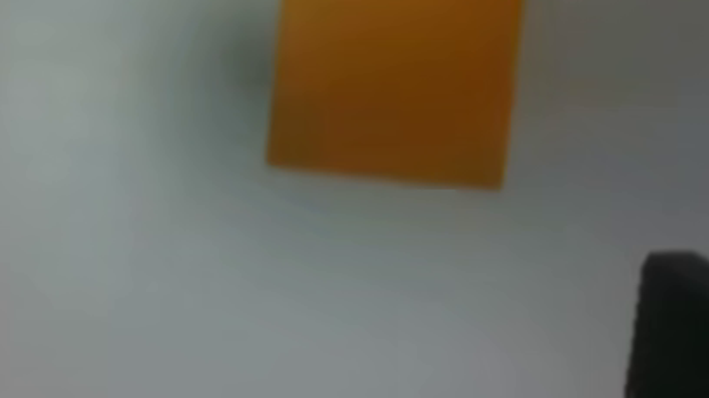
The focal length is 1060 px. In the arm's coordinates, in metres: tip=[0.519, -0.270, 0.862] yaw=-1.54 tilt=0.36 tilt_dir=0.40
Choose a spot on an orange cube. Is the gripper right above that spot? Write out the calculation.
Orange cube: at (398, 56)
Going straight down, the gripper lands at: (296, 172)
Error right in the image ≈ 0.019 m
Error up in the image ≈ 0.025 m
Image right, in the arm's axes = (cos(yaw), sin(yaw)) = (cos(-1.54), sin(-1.54)) = (0.031, -1.000)
Image up, in the arm's axes = (-sin(yaw), cos(yaw)) = (1.000, 0.031)
Move = error right × image right + error up × image up = 0.019 × (0.031, -1.000) + 0.025 × (1.000, 0.031) = (0.026, -0.018) m
Goal = tip + move = (0.519, -0.270) + (0.026, -0.018) = (0.545, -0.288) m
Distance to move = √(0.026² + (-0.018)²) = 0.032 m
Lined up (within 0.02 m)? 0.032 ≥ 0.02, so no
